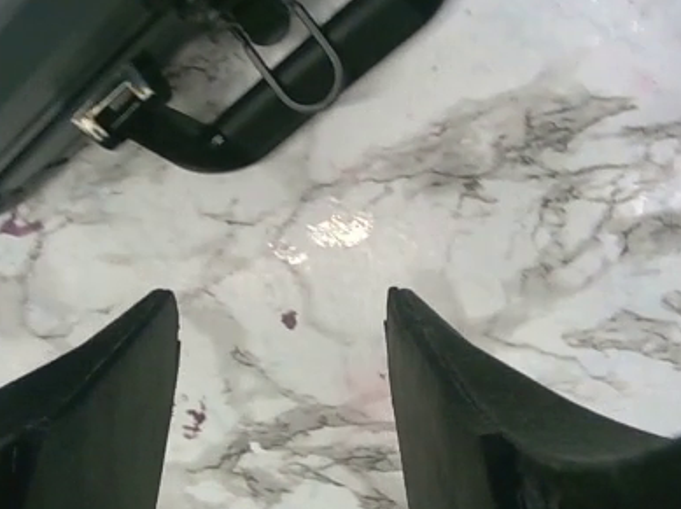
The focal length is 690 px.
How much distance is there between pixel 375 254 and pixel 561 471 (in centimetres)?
25.4

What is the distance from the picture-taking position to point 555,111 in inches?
10.43

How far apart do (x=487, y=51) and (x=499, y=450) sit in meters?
0.223

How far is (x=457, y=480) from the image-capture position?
3.16 inches

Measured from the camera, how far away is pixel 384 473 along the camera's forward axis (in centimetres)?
34.0

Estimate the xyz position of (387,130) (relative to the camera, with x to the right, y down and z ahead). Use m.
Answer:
(0.019, -0.051, 0.282)

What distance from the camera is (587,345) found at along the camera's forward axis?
295mm

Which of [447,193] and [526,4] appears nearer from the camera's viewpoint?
[526,4]

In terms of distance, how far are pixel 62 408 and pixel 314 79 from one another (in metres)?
0.195

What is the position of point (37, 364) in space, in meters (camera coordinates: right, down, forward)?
(-0.165, 0.060, 0.368)

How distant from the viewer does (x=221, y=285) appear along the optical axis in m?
0.325

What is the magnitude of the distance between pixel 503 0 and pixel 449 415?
211 mm

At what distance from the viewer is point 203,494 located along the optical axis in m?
0.372

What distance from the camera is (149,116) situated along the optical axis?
25.9 cm

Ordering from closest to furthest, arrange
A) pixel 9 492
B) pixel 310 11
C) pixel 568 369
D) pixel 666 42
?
pixel 9 492
pixel 666 42
pixel 310 11
pixel 568 369

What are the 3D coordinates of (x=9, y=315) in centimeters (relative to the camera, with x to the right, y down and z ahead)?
(-17.8, 3.3, 36.1)

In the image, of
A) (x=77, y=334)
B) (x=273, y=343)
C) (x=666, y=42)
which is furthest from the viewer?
(x=77, y=334)

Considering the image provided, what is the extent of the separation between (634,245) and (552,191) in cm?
3.9

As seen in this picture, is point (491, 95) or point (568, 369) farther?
point (568, 369)

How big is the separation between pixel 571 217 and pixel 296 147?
0.116 meters

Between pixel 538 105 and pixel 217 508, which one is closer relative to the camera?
pixel 538 105

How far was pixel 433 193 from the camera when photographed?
11.30 inches

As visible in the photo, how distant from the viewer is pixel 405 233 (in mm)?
296
